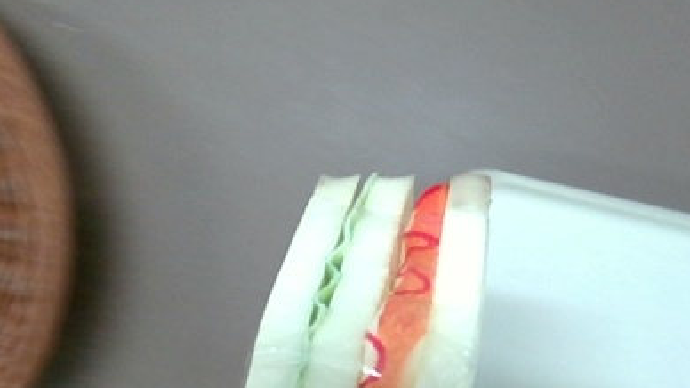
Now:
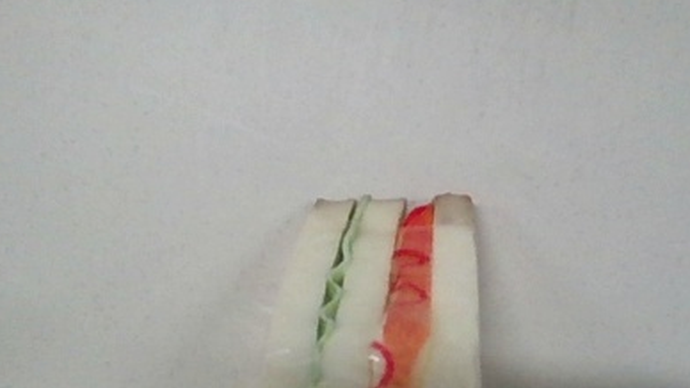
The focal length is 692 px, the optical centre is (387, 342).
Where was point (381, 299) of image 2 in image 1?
moved
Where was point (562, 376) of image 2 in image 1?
out of view
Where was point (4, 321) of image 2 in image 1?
out of view
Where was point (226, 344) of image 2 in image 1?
out of view
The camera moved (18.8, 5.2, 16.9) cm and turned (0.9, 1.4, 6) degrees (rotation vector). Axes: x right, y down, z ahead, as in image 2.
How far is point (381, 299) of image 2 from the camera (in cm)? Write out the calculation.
Same point in image 1: it moved, so can't triangulate
Depth by eye ≈ 16.7 cm
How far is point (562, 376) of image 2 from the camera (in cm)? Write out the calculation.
Same point in image 1: out of view, so can't triangulate
Depth by eye ≈ 20.6 cm
